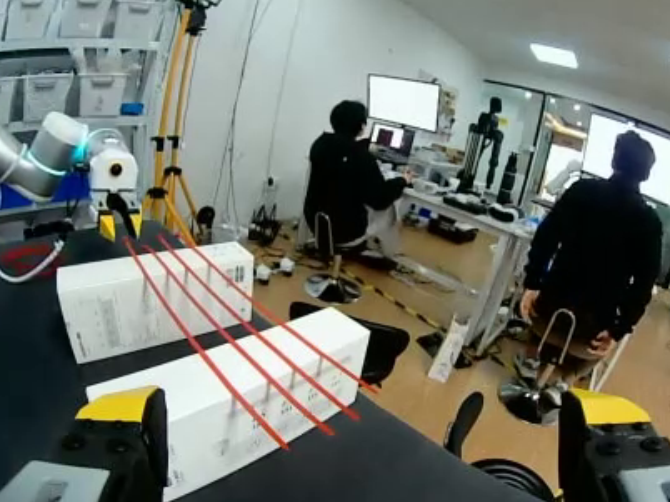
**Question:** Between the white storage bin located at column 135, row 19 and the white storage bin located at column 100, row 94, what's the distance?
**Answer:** I get 457 mm.

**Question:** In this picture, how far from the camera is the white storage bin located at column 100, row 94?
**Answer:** Somewhere near 1282 mm.

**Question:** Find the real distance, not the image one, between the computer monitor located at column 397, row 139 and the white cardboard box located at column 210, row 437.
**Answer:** That's roughly 2531 mm.

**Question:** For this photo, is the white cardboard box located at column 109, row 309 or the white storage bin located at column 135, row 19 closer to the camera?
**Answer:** The closer one is the white cardboard box.

